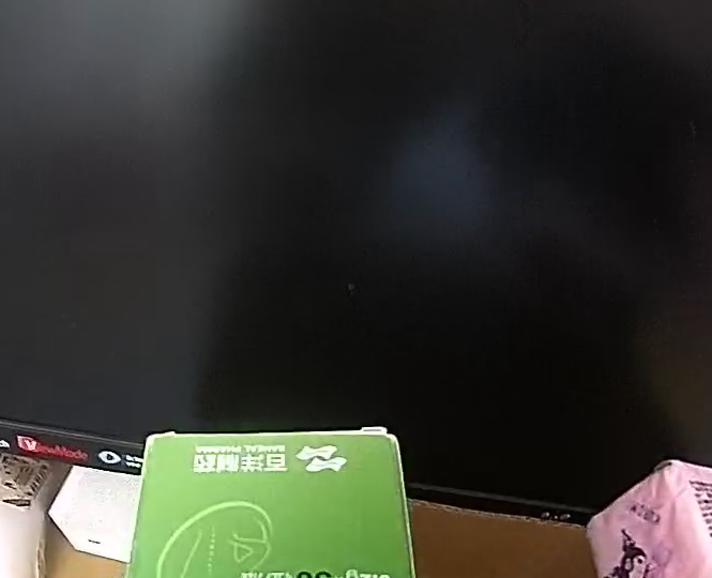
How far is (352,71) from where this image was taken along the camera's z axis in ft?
0.564

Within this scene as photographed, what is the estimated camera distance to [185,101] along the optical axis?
6.83 inches

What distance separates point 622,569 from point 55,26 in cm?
20.4

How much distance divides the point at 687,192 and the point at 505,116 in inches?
2.52

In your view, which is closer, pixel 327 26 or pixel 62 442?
pixel 327 26

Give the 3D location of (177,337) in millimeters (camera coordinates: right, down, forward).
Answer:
(-58, 15, 211)

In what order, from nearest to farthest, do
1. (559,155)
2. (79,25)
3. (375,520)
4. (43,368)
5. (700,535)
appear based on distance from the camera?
(375,520) → (700,535) → (79,25) → (559,155) → (43,368)

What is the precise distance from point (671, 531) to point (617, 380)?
3.64 inches

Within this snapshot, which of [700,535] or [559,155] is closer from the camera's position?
[700,535]

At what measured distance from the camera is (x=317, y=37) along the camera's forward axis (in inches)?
6.56

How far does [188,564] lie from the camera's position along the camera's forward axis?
3.73 inches

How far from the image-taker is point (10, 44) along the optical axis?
160 millimetres

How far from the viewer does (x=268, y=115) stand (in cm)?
17.7

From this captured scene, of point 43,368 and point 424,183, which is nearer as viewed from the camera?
point 424,183

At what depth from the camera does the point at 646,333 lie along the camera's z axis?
0.215 meters

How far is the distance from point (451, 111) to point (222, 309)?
0.093m

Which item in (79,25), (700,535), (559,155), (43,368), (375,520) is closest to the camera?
(375,520)

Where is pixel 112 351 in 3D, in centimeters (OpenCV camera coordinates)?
(-8.2, 1.9, 21.2)

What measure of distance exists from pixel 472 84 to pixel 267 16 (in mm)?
56

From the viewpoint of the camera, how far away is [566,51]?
0.169 meters

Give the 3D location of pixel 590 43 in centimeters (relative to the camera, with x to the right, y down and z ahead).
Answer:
(6.5, -7.0, 16.8)

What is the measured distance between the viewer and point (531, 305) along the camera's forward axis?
0.209 metres

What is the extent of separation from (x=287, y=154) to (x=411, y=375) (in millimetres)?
85
